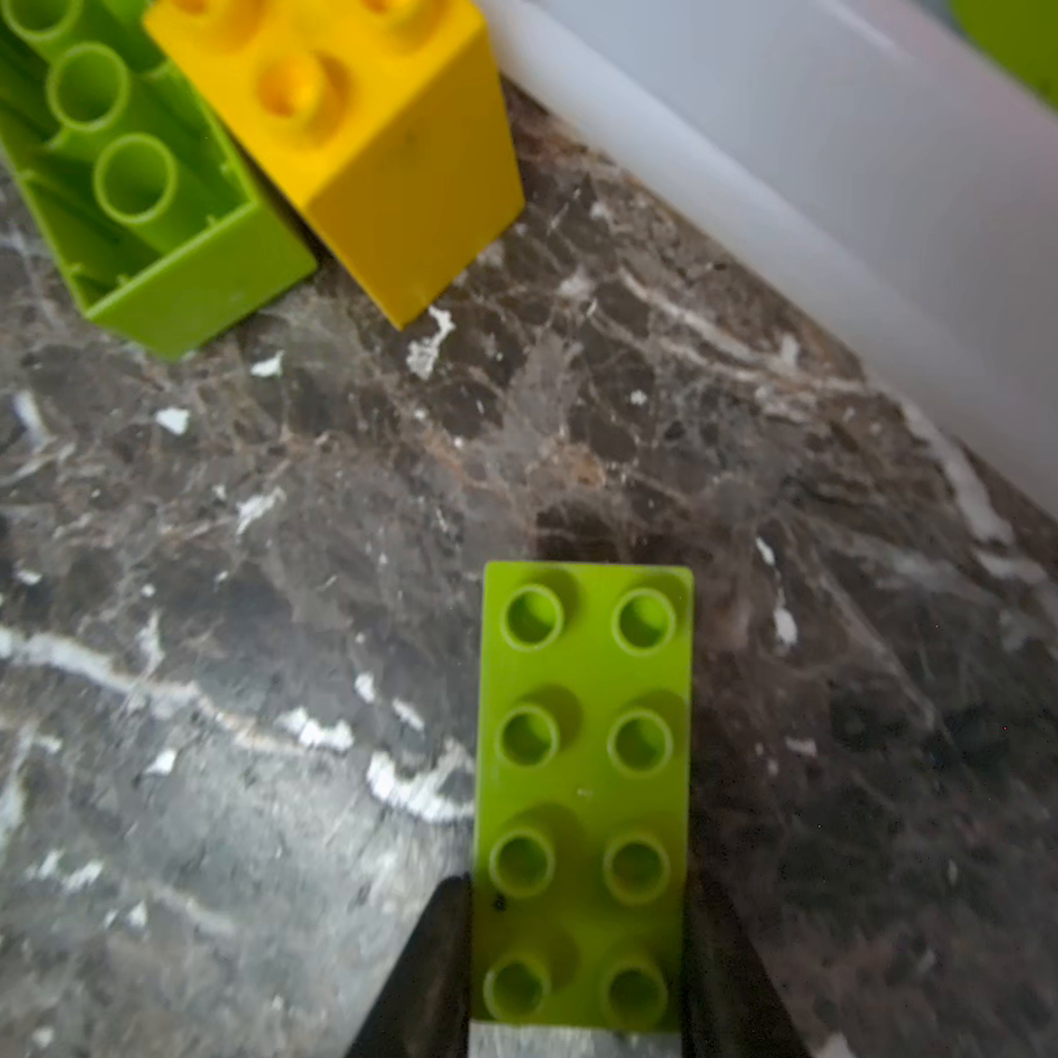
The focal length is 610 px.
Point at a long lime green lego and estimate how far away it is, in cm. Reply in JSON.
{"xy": [585, 637], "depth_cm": 8.7}
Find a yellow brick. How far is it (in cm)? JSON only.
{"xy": [356, 92], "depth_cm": 7.3}
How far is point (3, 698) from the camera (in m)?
0.115
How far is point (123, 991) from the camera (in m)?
0.112
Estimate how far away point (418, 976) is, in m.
0.069
